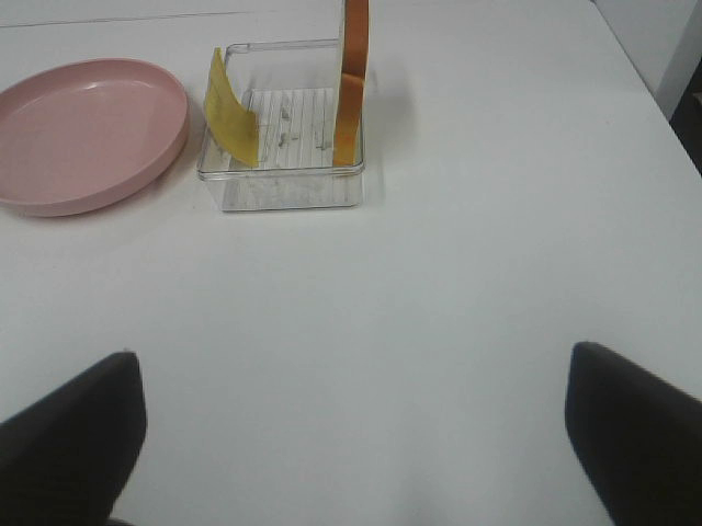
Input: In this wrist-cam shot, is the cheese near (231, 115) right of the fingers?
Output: No
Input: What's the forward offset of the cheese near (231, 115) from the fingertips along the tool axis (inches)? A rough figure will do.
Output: 16 in
